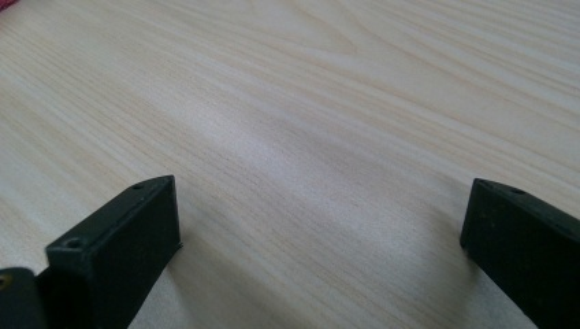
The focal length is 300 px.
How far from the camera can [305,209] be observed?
101mm

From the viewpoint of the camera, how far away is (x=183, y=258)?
95 millimetres

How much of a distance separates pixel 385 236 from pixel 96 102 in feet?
0.409

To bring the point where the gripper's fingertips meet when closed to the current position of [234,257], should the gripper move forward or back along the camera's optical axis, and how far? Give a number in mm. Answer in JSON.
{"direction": "back", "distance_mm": 18}

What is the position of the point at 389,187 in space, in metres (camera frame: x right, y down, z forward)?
(0.035, 0.008, 0.104)

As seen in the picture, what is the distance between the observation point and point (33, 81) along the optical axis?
0.128 m

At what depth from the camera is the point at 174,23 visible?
14.3cm

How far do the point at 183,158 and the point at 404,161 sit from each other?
0.081 m

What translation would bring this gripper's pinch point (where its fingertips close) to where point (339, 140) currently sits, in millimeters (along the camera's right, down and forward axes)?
(10, -15, 0)

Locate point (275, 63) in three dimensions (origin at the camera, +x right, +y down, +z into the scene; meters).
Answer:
(-0.006, -0.044, 0.131)

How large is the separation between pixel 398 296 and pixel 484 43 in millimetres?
119

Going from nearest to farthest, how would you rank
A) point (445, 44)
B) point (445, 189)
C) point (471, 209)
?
point (471, 209) < point (445, 189) < point (445, 44)

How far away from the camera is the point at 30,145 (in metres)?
0.114

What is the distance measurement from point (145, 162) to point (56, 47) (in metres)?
0.081

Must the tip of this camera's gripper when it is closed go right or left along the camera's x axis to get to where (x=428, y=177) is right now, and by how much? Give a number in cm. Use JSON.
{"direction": "right", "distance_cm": 4.1}

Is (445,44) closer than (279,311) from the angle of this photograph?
No

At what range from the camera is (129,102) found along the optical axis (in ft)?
0.402

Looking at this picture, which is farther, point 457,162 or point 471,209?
point 457,162

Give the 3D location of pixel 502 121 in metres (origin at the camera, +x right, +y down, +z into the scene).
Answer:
(0.083, -0.017, 0.116)

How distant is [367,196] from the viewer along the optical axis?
103 millimetres

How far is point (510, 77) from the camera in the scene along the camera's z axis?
0.125 meters

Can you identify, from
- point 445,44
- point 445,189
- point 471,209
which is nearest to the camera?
point 471,209

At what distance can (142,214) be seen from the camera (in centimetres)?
6.6

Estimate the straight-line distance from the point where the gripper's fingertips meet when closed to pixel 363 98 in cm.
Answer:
4.1

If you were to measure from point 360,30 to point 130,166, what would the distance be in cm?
11.5

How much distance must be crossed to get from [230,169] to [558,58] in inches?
5.86

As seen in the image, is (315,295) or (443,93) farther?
(443,93)
